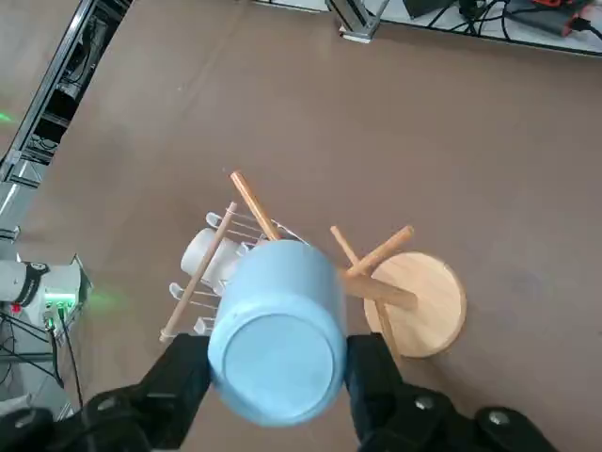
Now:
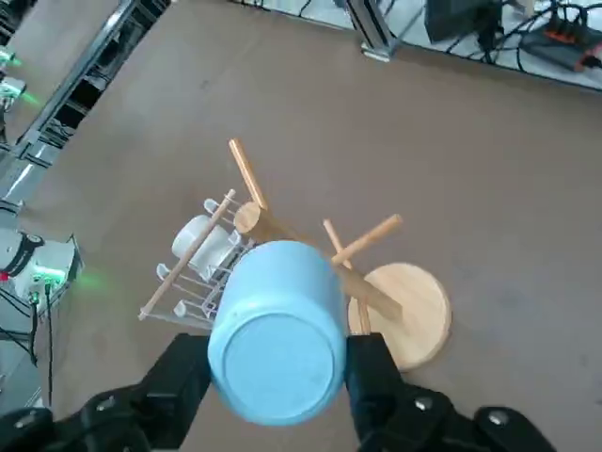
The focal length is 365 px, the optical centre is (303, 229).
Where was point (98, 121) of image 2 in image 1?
[80, 134]
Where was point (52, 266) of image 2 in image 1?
[61, 290]
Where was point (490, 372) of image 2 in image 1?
[510, 351]
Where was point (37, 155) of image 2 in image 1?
[21, 174]
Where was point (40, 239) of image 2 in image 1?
[45, 266]
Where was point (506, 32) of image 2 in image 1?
[487, 2]
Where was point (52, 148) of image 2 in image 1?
[36, 165]
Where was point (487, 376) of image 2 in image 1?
[508, 355]
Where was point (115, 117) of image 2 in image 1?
[96, 129]
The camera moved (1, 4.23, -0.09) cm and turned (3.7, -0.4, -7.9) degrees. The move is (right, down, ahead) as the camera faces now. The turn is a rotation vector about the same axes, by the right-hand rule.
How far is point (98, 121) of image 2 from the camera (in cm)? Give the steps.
In image 1: (80, 134)
Lens distortion: small
Corrected for the turn = (80, 134) rotated by (-3.7, 0.4, 7.9) degrees = (100, 130)
Disparity in y = 130 - 121 = 9 px, too small to triangulate
Depth ≈ 147.8 cm
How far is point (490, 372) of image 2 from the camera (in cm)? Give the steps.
In image 1: (510, 351)
Lens distortion: small
Corrected for the turn = (510, 351) rotated by (-3.7, 0.4, 7.9) degrees = (498, 407)
Disparity in y = 407 - 372 = 35 px
Pixels from centre = 407 - 229 = 178 px
Depth = (focal length * move down - pixels from centre * move ahead) / disparity = (365 * 4.23 - 178 * (-0.09)) / 35 = (1543.95 - (-16.02)) / 35 = 1559.97 / 35 = 44.6 cm
